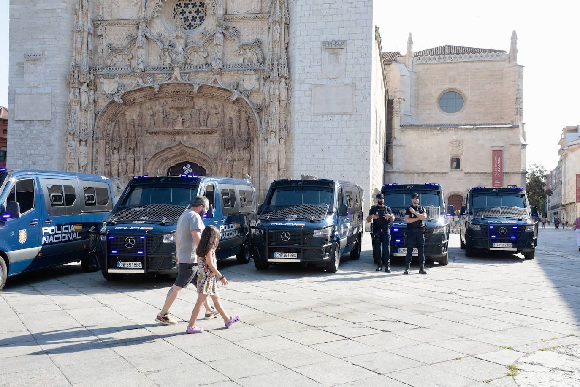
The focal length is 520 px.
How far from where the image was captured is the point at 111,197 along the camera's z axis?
40.5 feet

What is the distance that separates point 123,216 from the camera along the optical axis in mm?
9969

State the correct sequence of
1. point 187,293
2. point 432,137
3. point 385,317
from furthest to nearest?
point 432,137 → point 187,293 → point 385,317

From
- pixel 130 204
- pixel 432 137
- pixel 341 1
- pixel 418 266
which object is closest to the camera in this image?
pixel 130 204

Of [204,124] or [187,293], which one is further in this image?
[204,124]

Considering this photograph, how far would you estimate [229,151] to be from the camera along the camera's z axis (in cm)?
2627

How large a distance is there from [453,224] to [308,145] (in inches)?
448

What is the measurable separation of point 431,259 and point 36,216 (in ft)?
31.1

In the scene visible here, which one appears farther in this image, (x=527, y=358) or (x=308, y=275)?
(x=308, y=275)

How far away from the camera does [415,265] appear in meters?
13.0

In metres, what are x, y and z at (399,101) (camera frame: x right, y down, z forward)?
(8.29, -6.95, 39.06)

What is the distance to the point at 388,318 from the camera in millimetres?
6773

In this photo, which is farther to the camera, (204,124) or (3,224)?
(204,124)

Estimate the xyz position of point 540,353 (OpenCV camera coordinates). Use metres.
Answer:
(2.52, 1.60, 5.20)

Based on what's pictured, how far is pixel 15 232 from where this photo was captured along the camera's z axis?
9.06 meters

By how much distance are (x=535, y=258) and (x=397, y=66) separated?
28236 millimetres

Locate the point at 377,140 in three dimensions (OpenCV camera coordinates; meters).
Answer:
(4.97, -2.98, 29.42)

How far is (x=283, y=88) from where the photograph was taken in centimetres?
2461

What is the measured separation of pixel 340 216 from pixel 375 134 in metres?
16.5

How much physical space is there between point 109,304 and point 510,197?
1185 centimetres

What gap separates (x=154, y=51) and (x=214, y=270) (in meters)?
22.4

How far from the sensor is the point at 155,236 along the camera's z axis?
30.2ft

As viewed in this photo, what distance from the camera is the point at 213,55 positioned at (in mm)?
25469
